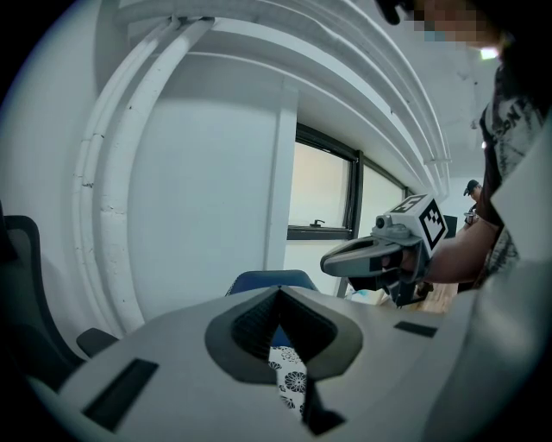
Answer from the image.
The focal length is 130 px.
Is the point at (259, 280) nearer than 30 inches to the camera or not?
Yes.
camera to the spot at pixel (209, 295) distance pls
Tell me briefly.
Estimated at 21.8 inches.
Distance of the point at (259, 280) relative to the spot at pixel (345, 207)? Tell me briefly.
About 46.4 inches apart.
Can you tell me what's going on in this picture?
A fisheye view from a gripper shows its dark jaws holding a black-and-white floral-patterned item in a white-walled room with pipes and windows, while a person on the right holds another gripper bearing a black-and-white square marker.
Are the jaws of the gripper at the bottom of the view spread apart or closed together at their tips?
Closed together at the tips
